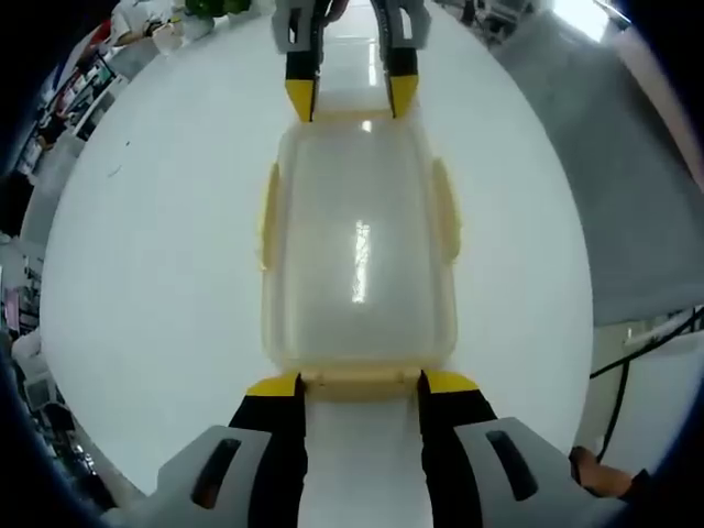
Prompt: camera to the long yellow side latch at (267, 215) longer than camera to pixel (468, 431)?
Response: Yep

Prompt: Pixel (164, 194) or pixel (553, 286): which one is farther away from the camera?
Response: pixel (164, 194)

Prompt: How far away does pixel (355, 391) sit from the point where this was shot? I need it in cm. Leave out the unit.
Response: 11.2

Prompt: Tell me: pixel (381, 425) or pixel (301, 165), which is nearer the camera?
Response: pixel (381, 425)

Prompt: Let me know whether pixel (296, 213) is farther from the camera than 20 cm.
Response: Nope

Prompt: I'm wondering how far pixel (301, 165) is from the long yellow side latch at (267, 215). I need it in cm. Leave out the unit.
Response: 4.5

